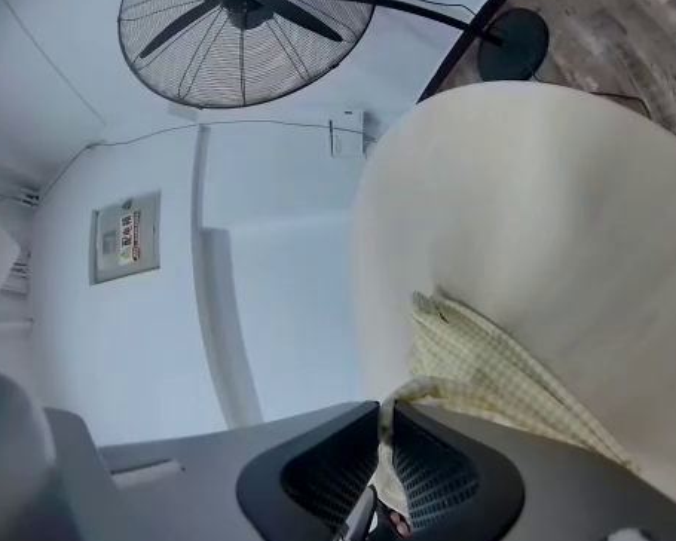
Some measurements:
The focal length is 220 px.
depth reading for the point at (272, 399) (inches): 45.4
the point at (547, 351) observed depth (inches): 4.3
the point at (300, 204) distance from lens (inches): 49.2
